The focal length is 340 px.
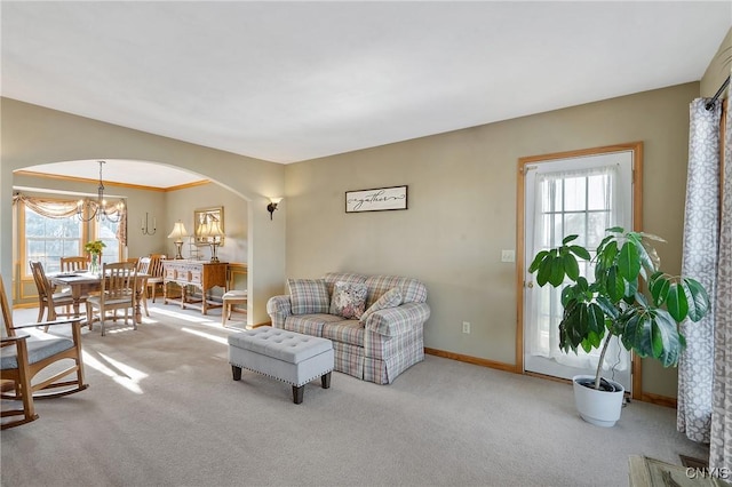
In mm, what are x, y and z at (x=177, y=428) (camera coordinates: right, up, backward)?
(-1311, -1287, -2391)

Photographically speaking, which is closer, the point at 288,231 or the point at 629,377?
the point at 629,377

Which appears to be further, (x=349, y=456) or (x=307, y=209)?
(x=307, y=209)

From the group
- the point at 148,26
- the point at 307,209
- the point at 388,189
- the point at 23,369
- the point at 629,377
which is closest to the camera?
the point at 148,26

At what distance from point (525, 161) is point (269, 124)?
8.70 ft

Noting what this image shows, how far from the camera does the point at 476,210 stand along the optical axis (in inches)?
145

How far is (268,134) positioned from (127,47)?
1.82 m

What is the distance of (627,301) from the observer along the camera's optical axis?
7.89 feet

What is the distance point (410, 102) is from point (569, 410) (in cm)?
286

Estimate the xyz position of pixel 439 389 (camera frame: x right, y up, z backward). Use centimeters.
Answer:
(66, -130, -307)

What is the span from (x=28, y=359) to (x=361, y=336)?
251 cm

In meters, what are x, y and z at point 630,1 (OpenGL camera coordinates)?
(1.38, 1.26, -1.79)

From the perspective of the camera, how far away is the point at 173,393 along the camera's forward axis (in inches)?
115

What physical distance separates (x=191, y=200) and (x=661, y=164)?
7.81 meters

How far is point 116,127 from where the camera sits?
364 cm

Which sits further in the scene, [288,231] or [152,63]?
[288,231]

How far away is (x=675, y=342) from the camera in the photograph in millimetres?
2104

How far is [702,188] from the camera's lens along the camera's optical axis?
2.28 meters

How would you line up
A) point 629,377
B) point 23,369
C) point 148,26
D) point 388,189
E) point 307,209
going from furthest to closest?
1. point 307,209
2. point 388,189
3. point 629,377
4. point 23,369
5. point 148,26

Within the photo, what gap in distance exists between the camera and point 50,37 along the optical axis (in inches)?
82.2

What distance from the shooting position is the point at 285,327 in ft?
12.7

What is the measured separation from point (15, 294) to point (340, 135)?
23.1ft

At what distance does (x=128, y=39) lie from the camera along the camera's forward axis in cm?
211
